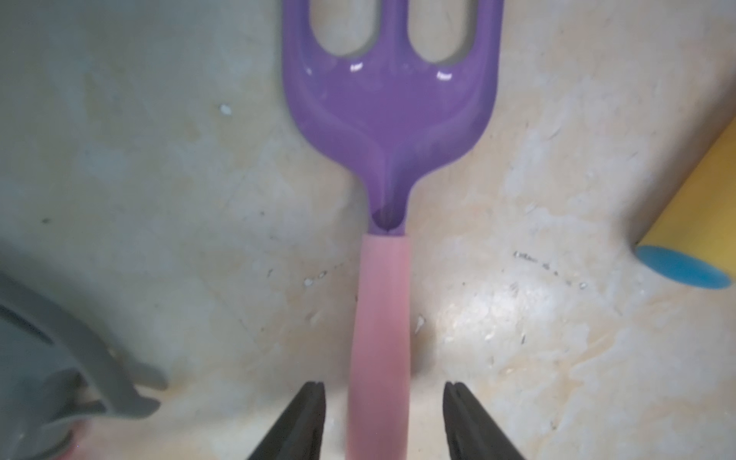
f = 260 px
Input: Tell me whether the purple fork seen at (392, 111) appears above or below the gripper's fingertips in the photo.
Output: above
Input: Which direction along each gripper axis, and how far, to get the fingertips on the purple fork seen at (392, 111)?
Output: right by 0.6 cm / up by 8.5 cm / forward by 3.5 cm
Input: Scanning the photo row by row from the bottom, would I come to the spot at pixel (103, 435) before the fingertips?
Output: yes
